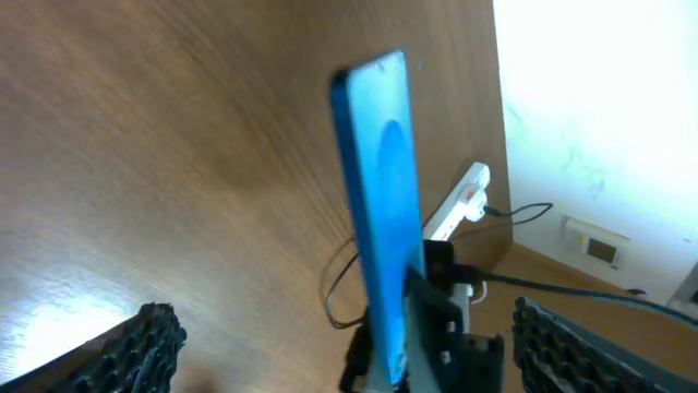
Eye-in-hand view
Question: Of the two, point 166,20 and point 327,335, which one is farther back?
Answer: point 327,335

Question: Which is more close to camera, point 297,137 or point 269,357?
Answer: point 297,137

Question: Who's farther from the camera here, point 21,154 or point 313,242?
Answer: point 313,242

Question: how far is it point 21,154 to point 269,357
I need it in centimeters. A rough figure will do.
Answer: 37

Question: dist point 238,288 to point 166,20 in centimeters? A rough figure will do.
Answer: 28

